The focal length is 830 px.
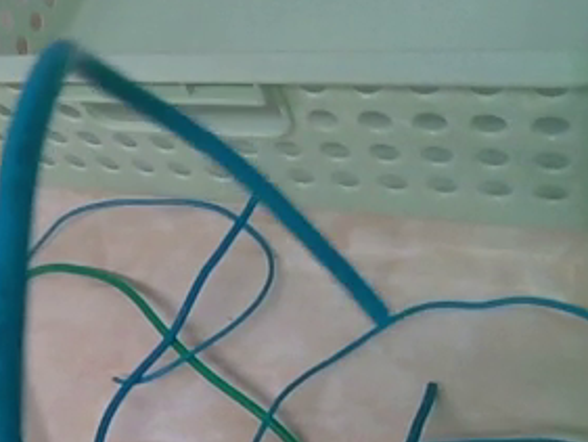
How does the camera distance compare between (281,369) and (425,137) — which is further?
(281,369)

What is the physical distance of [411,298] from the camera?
26.2 centimetres

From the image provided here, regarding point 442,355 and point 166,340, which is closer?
point 442,355

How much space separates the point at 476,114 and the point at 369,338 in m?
0.076

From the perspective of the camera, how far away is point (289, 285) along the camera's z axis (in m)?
0.276

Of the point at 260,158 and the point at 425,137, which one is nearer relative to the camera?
the point at 425,137

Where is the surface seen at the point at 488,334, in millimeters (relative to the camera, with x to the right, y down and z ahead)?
(56, 33, 249)

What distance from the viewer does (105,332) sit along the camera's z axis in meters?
0.282

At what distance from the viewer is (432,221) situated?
0.908ft

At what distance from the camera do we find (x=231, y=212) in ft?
0.978

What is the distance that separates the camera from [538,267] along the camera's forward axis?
259 millimetres

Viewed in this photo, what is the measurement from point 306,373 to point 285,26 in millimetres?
156

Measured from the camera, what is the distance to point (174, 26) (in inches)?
14.40

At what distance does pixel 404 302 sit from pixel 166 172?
93 mm

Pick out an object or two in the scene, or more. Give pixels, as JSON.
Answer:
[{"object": "green strand", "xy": [208, 376]}]

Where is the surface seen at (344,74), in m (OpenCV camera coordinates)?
(0.011, -0.035, 0.208)

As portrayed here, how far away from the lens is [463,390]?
0.791 ft

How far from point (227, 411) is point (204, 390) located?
0.45 inches
